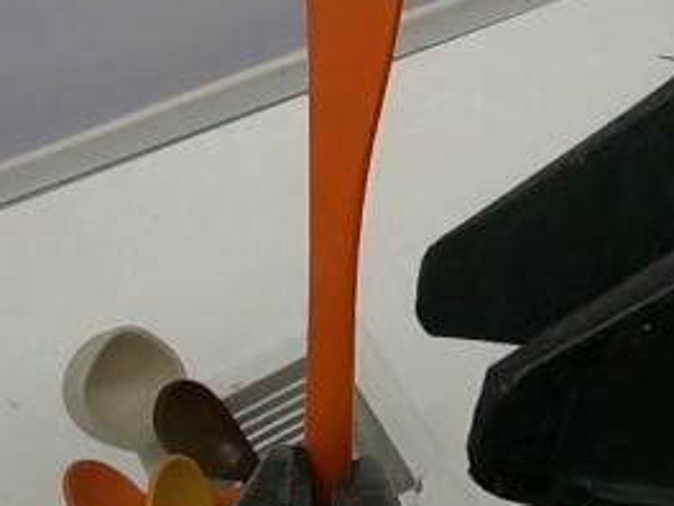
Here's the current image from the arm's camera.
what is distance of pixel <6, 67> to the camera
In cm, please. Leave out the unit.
62.4
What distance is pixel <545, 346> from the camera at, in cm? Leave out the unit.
9.8
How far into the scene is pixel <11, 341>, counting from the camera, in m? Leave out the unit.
0.582
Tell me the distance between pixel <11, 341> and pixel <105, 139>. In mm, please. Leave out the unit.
163
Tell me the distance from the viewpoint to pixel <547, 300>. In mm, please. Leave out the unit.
151
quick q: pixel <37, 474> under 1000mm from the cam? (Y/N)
Y.
